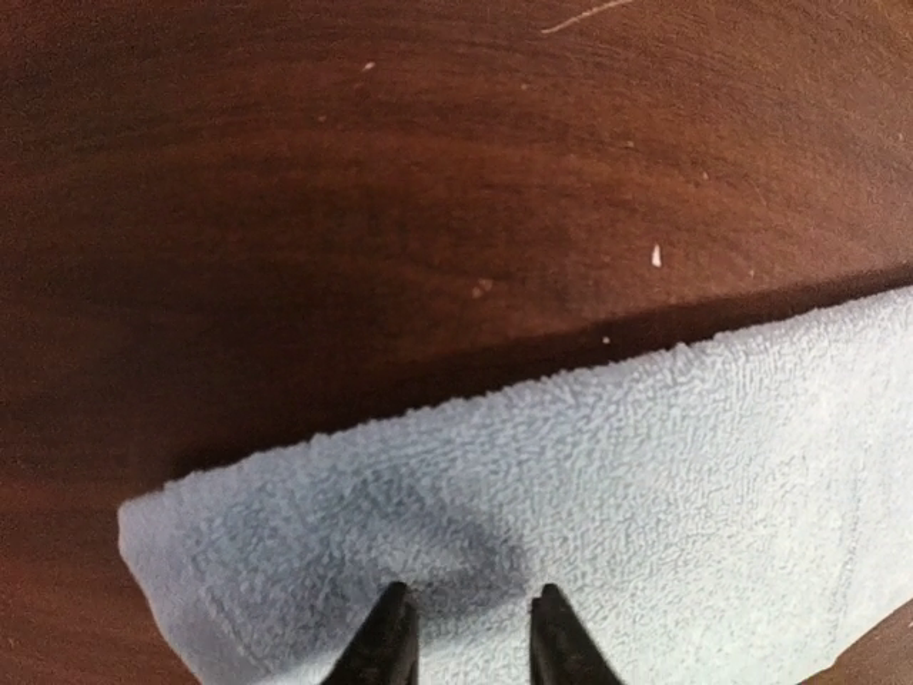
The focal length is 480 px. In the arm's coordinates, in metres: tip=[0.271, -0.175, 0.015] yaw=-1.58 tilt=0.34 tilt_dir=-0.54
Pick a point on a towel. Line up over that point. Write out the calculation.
Towel: pixel (708, 491)
Going straight down, the gripper lands at: (472, 602)
Offset right in the image: about 0.057 m
Offset up in the image: about 0.021 m
Image right, in the arm's axes = (cos(yaw), sin(yaw)) = (cos(-1.58), sin(-1.58)) = (-0.009, -1.000)
Image up, in the arm's axes = (-sin(yaw), cos(yaw)) = (1.000, -0.009)
Move = offset right * image right + offset up * image up = 0.057 * (-0.009, -1.000) + 0.021 * (1.000, -0.009) = (0.020, -0.057) m
Goal = tip + move = (0.271, -0.175) + (0.020, -0.057) = (0.291, -0.232) m
Distance to move = sqrt(0.020^2 + (-0.057)^2) = 0.060 m
Lined up already (within 0.02 m)? 0.060 >= 0.02, so no
